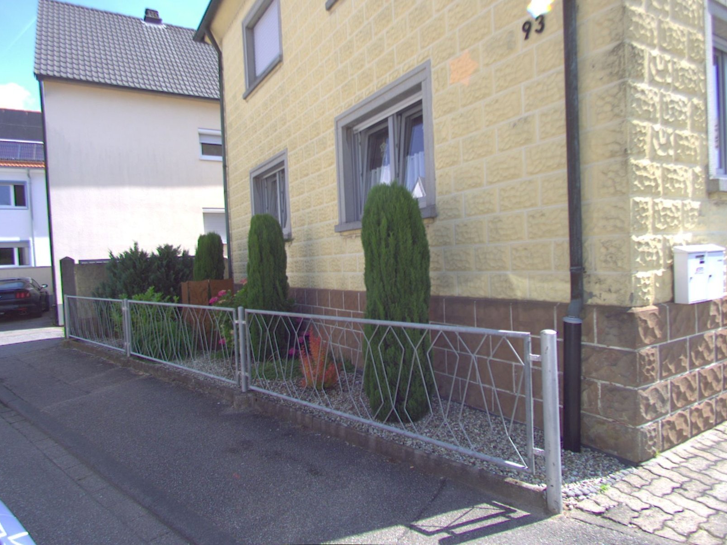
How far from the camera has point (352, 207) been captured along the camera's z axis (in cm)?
590

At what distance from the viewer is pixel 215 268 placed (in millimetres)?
8724

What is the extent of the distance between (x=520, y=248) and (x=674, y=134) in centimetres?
121

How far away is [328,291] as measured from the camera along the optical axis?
20.6 feet

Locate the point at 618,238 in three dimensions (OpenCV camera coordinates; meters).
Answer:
(1.63, -0.21, 2.99)

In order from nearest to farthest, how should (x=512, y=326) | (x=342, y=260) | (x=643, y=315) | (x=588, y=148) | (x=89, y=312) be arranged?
(x=643, y=315), (x=588, y=148), (x=512, y=326), (x=342, y=260), (x=89, y=312)

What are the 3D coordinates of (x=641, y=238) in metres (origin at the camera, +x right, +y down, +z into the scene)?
(1.74, -0.21, 2.94)

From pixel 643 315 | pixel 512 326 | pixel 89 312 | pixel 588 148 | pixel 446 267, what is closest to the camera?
pixel 643 315

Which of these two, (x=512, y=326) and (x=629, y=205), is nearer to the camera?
(x=629, y=205)

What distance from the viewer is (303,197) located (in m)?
6.84

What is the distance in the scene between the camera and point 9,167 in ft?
68.5

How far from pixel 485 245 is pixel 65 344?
836 centimetres

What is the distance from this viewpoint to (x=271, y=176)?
9.01m

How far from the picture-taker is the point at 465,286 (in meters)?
4.16

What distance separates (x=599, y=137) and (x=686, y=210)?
2.64 feet

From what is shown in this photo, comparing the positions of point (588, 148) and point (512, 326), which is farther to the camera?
point (512, 326)

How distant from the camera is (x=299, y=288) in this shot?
23.3 feet

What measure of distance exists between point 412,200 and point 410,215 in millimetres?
128

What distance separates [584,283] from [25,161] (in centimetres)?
2637

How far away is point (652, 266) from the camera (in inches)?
118

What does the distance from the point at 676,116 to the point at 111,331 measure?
367 inches

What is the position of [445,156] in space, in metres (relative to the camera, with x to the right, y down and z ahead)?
(0.76, -1.06, 4.28)

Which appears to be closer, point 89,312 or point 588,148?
point 588,148
